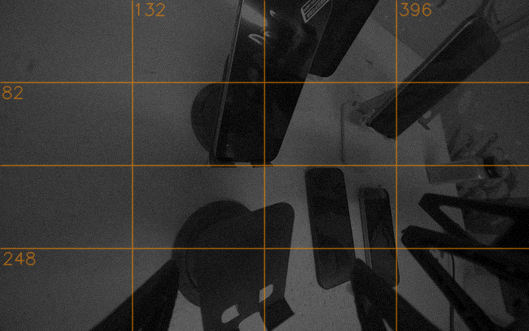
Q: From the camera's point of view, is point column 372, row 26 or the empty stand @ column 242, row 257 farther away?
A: Point column 372, row 26
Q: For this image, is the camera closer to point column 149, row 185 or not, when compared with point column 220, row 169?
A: Yes
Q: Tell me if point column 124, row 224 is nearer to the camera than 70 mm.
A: No
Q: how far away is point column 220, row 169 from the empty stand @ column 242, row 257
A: 111 mm
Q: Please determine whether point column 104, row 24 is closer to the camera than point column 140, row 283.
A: No
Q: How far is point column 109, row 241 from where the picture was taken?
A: 153 mm
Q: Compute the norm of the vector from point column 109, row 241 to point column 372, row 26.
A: 646 mm
